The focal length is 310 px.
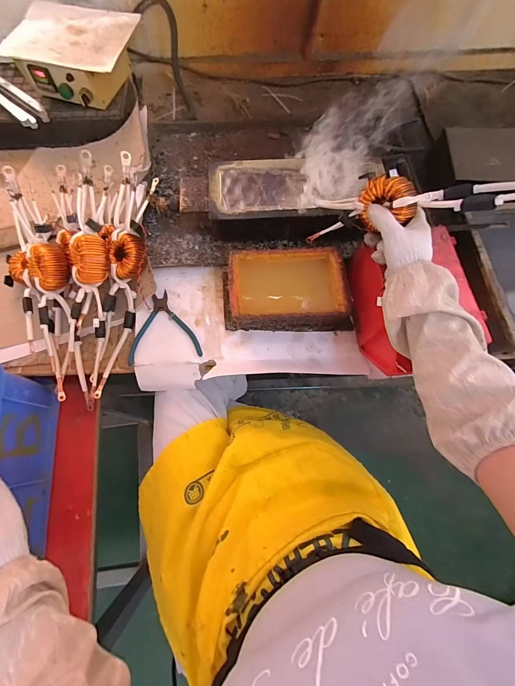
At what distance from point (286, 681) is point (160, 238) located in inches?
24.30

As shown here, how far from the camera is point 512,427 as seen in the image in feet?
1.058

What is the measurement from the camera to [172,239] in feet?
1.971

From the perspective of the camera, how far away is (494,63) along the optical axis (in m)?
0.815

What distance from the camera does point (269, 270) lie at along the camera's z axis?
21.61 inches

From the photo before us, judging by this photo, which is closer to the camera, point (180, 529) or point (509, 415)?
point (509, 415)

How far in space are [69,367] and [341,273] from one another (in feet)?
1.670

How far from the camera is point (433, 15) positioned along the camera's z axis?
72.0 cm

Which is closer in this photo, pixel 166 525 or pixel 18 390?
pixel 166 525

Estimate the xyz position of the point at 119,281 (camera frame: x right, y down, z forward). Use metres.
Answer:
(-0.250, -0.114, 0.528)

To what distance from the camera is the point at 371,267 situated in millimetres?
506

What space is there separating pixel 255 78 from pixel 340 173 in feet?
1.614

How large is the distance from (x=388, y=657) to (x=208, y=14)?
108.0 cm

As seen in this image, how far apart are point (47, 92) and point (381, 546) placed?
3.440 ft

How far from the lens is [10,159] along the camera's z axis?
0.655 metres

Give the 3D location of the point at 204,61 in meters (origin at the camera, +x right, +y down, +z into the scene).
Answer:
(-0.143, -0.754, 0.746)

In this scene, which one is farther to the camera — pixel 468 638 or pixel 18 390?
pixel 18 390

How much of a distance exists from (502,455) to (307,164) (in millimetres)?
485

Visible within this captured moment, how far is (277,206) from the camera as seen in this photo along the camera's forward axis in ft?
1.796

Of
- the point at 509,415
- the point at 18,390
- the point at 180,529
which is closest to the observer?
the point at 509,415

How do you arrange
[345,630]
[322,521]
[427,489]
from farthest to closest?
[427,489] → [322,521] → [345,630]

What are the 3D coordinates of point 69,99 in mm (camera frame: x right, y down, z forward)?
(-422, -547, 613)

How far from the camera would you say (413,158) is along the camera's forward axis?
0.722 metres
